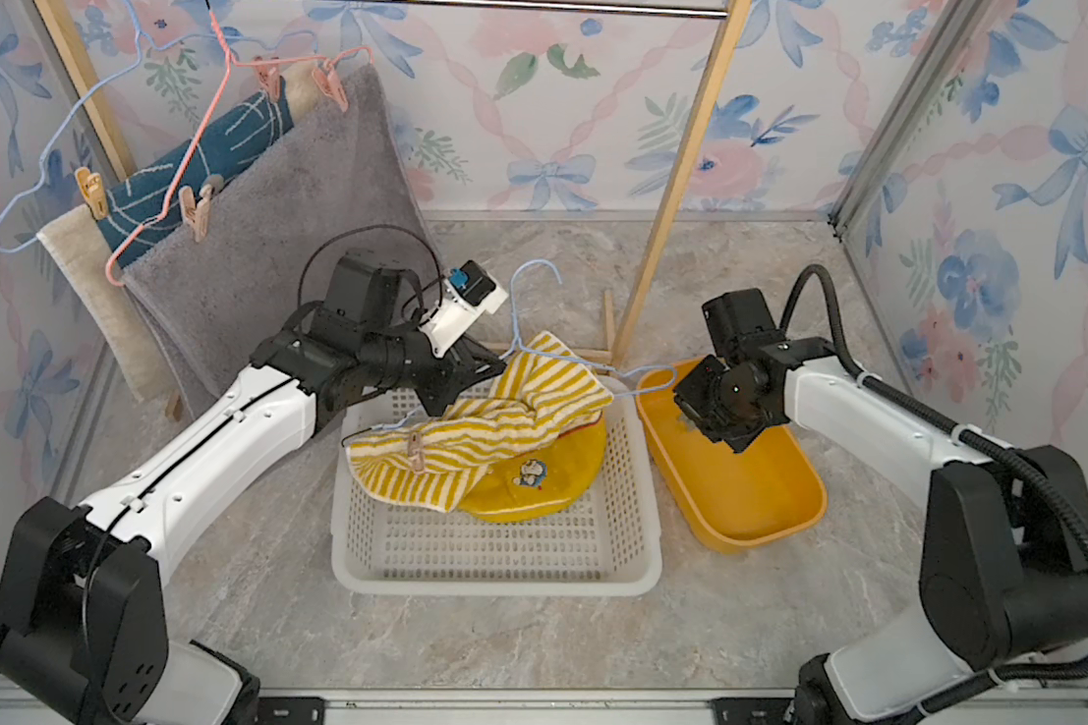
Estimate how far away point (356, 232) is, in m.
0.655
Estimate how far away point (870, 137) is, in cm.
114.3
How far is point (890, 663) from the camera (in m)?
0.583
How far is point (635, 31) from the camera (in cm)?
101.9
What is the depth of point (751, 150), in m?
1.174
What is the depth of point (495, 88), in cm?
108.9
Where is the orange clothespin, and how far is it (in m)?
(90, 184), 0.666 m
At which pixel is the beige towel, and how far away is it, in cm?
(80, 246), 71.3 cm
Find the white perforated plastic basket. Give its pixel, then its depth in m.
(607, 540), 0.875 m
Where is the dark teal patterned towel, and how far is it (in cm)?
(141, 202), 73.1 cm
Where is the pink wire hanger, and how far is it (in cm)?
(166, 213), 65.5 cm
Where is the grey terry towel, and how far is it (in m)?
(336, 184), 0.850 m
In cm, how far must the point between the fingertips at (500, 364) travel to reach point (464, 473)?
15.6
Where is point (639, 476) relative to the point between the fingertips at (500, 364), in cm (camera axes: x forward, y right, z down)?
4.9, 16.2, 13.3
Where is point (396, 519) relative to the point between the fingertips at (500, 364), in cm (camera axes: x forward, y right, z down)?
10.1, -12.0, 19.7
